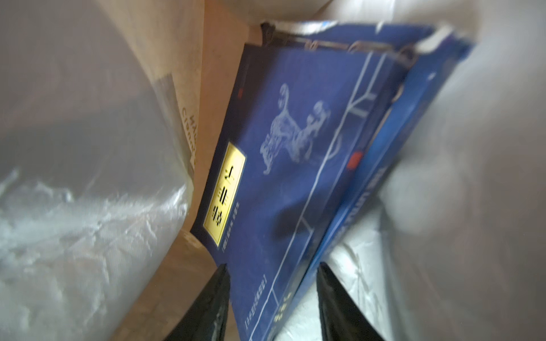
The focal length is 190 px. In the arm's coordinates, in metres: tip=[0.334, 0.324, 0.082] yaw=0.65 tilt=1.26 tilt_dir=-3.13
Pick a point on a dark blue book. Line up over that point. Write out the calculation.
Dark blue book: pixel (280, 147)
Where the gripper would land: (369, 261)
Offset right in the image ≈ 0.003 m
Offset up in the image ≈ 0.060 m
Image right, in the arm's axes = (cos(yaw), sin(yaw)) = (cos(0.65), sin(0.65)) = (0.796, 0.605)
Image up, in the arm's axes = (-sin(yaw), cos(yaw)) = (-0.605, 0.796)
Move = offset right · image right + offset up · image up = 0.003 · (0.796, 0.605) + 0.060 · (-0.605, 0.796) = (-0.034, 0.050) m
Goal = tip + move = (0.334, 0.324) + (-0.034, 0.050) = (0.300, 0.374) m
Distance to move = √((-0.034)² + 0.050²) = 0.060 m
Lined up to begin with (within 0.02 m)? 0.060 ≥ 0.02, so no
